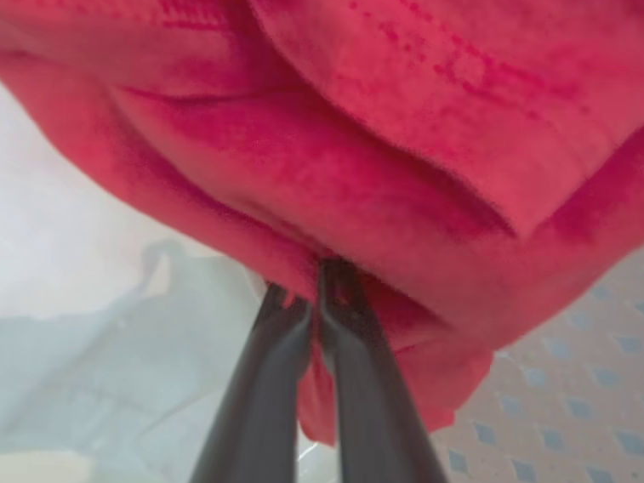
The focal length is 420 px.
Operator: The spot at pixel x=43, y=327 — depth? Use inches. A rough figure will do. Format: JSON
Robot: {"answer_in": 6}
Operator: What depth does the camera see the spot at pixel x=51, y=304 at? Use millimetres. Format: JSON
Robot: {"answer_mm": 144}
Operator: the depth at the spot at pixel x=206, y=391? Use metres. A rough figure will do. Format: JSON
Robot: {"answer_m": 0.17}
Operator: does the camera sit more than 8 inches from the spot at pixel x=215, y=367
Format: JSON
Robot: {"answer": false}
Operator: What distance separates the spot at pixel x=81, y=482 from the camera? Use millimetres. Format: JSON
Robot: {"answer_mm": 161}
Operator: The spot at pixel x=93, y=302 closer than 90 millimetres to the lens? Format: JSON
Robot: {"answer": false}
